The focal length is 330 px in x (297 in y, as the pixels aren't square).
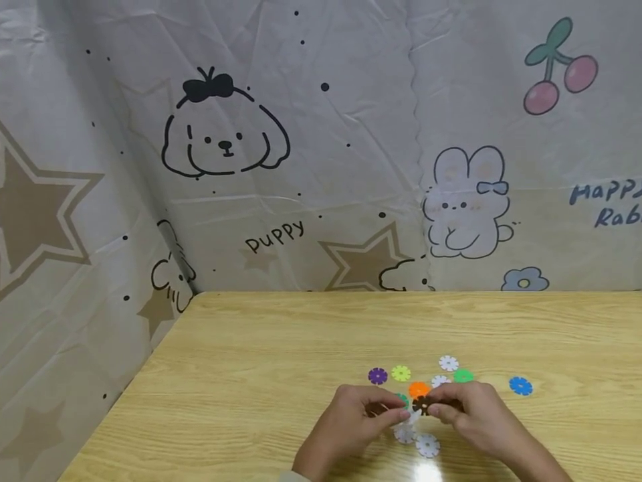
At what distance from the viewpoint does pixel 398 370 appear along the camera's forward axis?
55.5cm

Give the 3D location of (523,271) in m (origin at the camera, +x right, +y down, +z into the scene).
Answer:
(0.419, 0.071, 0.653)

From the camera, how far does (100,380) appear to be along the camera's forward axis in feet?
1.83

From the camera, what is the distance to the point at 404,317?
2.166 feet

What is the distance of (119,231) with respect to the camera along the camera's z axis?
1.937 feet

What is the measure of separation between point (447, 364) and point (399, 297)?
0.644ft

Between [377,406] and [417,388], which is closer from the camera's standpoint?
[377,406]

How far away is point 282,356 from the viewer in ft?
2.04

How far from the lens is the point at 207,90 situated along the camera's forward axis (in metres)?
0.56

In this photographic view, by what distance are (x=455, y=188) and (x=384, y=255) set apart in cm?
20.5

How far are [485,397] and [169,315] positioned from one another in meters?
0.62

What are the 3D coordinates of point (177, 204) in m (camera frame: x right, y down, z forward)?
(-0.288, -0.081, 0.686)

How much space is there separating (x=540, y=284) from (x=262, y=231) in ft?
1.95

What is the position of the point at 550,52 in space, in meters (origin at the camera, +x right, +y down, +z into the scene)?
(0.321, -0.293, 0.439)

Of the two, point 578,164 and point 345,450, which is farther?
point 578,164

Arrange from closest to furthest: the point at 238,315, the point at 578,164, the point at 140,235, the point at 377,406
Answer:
the point at 377,406 → the point at 578,164 → the point at 140,235 → the point at 238,315

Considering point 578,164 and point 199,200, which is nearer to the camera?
point 578,164

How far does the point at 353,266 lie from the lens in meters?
0.71

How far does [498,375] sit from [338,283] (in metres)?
0.36

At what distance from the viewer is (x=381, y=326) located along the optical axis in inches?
25.52

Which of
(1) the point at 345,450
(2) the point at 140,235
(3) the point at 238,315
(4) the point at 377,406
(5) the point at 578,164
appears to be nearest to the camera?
(1) the point at 345,450

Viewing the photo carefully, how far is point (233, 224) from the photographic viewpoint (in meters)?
0.71

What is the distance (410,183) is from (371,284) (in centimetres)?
26.9
